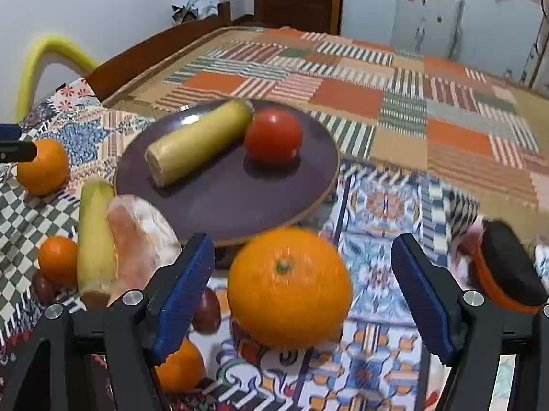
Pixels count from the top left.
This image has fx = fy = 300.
Were the photo printed and hung upside down on a wall, which of the orange at (x=289, y=285) or the red tomato-like fruit at (x=273, y=136) would be seen nearer the floor?
the red tomato-like fruit
If the rule is 'grab the orange at (x=289, y=285) unless it is farther from the camera than the red tomato-like fruit at (x=273, y=136)', should the orange at (x=289, y=285) be grabbed?
yes
